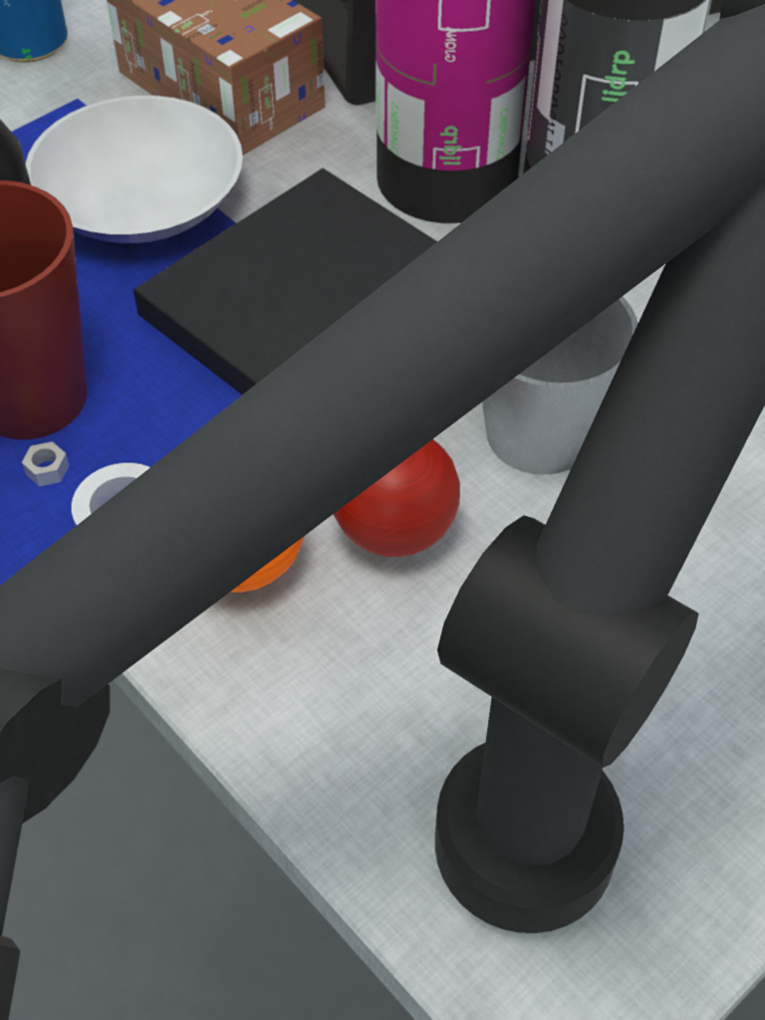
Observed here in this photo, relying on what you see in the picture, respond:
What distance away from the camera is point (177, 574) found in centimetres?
38.6

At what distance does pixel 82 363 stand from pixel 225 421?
1.106 ft

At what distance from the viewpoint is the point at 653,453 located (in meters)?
0.39

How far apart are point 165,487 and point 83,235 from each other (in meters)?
0.46

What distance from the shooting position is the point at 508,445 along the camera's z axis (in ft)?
2.24

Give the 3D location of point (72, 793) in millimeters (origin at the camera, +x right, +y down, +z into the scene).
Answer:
(-361, 329, 1566)

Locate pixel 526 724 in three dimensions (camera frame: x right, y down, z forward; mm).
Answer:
(48, 71, 446)

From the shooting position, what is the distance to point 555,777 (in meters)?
0.47

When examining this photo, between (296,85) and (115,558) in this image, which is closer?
(115,558)

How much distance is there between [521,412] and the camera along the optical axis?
0.65m

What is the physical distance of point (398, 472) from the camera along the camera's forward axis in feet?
2.04

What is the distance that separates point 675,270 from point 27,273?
416 millimetres

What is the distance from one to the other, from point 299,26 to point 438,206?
0.470ft

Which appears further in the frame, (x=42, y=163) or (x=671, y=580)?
(x=42, y=163)

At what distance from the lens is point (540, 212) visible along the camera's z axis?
360 millimetres

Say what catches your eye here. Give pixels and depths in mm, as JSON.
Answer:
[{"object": "nut", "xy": [42, 456], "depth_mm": 695}, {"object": "bowl", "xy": [136, 166], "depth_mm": 836}]

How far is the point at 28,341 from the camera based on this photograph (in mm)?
644

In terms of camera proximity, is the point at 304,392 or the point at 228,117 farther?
the point at 228,117
